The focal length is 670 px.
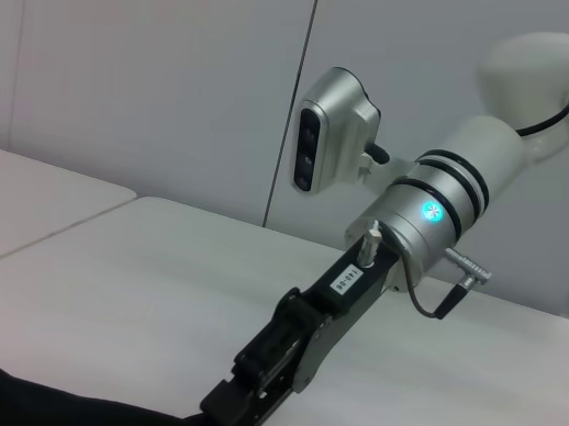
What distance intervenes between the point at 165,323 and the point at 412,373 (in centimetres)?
21.7

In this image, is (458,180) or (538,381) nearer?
(458,180)

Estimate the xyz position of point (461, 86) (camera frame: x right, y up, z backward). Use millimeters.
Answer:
(213, 152, -814)

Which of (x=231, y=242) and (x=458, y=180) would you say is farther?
(x=231, y=242)

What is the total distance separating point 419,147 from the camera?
84.1 centimetres

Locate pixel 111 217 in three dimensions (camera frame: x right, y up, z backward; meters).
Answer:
(-0.201, -0.006, -0.777)

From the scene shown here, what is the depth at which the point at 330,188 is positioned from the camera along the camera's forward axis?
0.872 meters

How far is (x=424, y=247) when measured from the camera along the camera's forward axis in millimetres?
422

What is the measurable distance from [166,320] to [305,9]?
44.2cm

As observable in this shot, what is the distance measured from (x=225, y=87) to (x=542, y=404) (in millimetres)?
524

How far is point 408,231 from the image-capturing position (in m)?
0.420

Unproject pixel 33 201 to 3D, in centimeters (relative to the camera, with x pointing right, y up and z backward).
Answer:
(-28.7, 1.3, -76.5)

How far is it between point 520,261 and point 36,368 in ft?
2.017

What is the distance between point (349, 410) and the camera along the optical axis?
49.9 cm

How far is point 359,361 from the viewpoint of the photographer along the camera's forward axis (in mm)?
578

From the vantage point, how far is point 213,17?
84.3cm

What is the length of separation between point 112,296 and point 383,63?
442 mm

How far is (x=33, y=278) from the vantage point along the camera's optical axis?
0.580m

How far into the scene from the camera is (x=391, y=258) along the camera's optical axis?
41.7 cm

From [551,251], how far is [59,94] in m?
0.672

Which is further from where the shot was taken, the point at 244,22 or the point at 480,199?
the point at 244,22

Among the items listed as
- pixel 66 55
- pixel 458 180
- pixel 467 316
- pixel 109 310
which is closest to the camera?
pixel 458 180

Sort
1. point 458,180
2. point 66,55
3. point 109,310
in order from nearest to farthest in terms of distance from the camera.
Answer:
point 458,180, point 109,310, point 66,55
